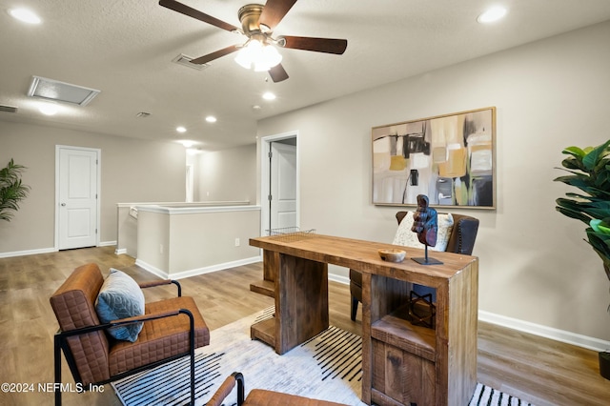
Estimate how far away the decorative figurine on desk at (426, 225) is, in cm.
150.5
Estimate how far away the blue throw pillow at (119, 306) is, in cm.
144.9
